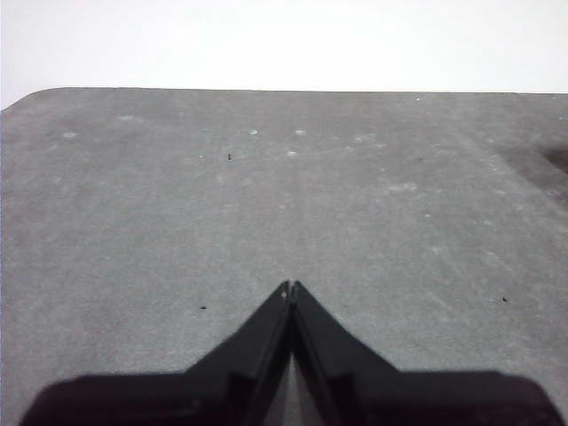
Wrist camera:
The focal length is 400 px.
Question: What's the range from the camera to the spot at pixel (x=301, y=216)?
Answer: about 374 mm

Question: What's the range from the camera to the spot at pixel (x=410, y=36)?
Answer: about 657 mm

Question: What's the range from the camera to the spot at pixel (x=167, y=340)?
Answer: about 252 mm

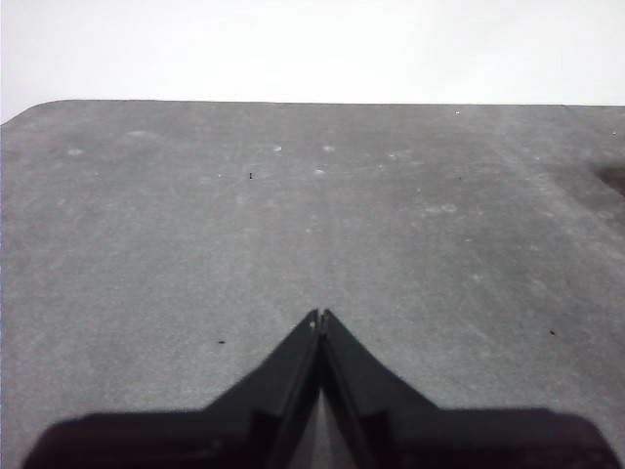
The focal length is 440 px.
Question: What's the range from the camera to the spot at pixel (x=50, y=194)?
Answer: about 423 mm

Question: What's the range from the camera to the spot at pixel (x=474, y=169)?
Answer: about 512 mm

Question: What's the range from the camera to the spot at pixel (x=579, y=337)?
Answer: about 294 mm

